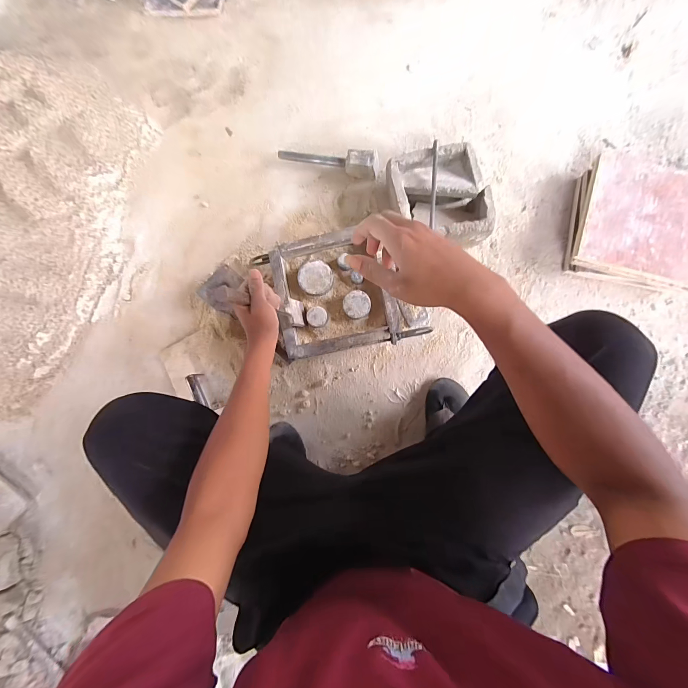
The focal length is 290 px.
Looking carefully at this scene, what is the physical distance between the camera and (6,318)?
2.560 ft

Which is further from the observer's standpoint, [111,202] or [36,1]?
[36,1]

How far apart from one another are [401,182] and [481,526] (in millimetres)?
652

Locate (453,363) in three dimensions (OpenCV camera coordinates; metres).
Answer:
(0.267, 0.047, 0.716)

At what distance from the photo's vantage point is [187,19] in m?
0.85

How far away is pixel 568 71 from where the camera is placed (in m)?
0.72

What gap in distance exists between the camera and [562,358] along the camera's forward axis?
0.27m

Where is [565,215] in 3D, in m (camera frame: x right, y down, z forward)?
(0.524, -0.304, 0.698)

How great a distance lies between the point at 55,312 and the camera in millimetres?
786

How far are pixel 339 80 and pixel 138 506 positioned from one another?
102.2cm

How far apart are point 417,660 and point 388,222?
35.1cm

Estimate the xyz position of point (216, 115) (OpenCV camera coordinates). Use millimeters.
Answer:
(-367, -656, 845)

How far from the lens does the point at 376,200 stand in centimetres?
75.9

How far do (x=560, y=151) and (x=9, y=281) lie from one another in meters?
1.47

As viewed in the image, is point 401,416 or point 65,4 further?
point 65,4

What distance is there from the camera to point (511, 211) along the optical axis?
72.1 cm

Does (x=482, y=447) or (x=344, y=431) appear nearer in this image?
(x=482, y=447)

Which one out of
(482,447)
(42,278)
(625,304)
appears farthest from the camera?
(42,278)

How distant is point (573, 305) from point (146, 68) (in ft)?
4.38

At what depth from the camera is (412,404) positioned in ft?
2.35

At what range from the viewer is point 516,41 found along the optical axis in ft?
2.36

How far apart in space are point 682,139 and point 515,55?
0.44 metres

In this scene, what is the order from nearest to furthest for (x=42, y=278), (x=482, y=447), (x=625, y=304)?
1. (x=482, y=447)
2. (x=625, y=304)
3. (x=42, y=278)
